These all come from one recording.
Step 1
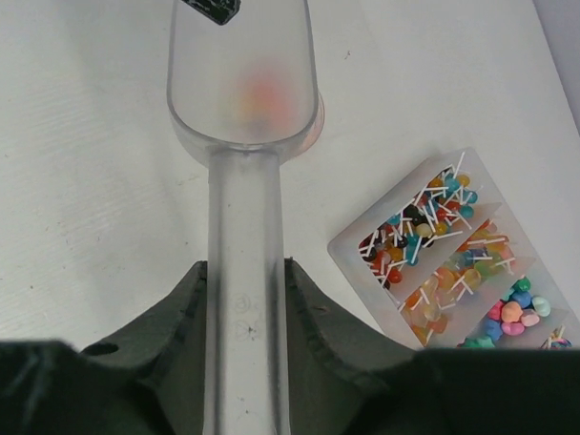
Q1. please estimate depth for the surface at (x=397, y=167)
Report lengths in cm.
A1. Its depth is about 46.1cm.

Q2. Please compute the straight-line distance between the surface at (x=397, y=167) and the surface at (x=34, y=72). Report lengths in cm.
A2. Best guess: 36.2cm.

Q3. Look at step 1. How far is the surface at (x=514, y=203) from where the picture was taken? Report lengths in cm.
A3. The depth is 52.3cm.

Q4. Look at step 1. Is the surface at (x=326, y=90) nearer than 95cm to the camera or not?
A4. Yes.

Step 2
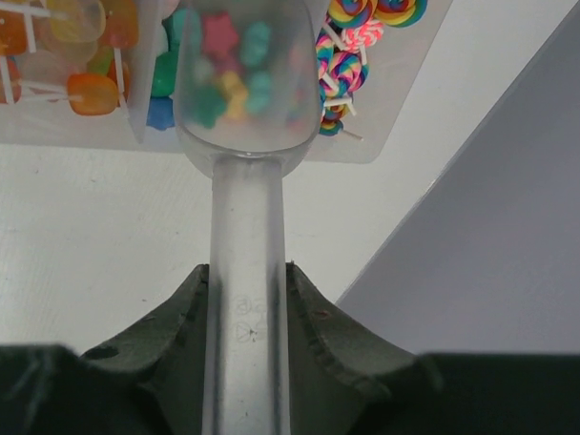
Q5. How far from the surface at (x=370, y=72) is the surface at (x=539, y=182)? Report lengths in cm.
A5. That's roughly 23.5cm.

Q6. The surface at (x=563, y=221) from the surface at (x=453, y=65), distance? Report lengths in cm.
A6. 17.6cm or so.

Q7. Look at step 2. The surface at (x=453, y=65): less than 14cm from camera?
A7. No.

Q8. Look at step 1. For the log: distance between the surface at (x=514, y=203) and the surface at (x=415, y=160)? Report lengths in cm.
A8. About 15.0cm apart.

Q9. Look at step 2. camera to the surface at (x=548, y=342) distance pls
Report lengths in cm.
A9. Approximately 38.1cm.

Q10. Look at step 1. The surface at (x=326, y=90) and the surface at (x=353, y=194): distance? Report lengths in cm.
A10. About 11.1cm, straight-line.

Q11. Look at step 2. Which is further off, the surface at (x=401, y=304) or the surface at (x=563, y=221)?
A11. Farther: the surface at (x=401, y=304)

